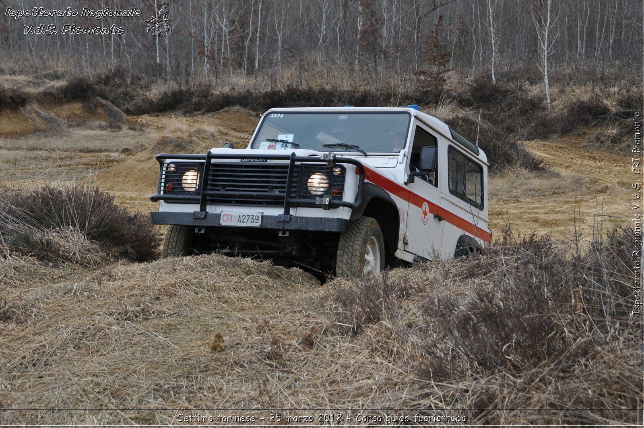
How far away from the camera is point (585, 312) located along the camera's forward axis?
9.84 feet

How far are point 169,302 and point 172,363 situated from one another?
3.70 ft

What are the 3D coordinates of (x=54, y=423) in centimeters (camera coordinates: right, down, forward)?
(-118, 92, 272)

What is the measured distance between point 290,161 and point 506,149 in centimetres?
1426

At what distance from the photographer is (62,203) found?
6.73 meters

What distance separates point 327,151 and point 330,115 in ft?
2.16

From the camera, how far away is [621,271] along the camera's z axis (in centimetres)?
327

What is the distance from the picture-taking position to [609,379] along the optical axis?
8.02 feet

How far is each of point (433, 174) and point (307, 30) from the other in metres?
34.7

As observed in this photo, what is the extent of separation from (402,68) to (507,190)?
13.6 m

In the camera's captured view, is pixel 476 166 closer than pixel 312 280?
No

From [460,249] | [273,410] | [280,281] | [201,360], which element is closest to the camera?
[273,410]

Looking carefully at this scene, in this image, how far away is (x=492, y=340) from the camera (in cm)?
284

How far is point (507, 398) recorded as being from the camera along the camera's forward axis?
2.55 metres

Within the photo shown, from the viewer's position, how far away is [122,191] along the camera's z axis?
50.7 ft

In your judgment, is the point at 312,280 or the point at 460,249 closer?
the point at 312,280

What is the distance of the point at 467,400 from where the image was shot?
2.62 m

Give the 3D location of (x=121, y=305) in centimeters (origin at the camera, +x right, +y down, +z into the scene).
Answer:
(-138, 63, 423)

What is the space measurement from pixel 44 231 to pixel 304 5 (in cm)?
4042

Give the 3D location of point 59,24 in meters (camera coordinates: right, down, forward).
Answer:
(-16.62, -11.99, 39.12)

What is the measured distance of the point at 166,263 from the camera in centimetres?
524

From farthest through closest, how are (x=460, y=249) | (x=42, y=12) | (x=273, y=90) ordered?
(x=42, y=12) > (x=273, y=90) > (x=460, y=249)

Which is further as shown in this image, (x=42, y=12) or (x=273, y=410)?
(x=42, y=12)
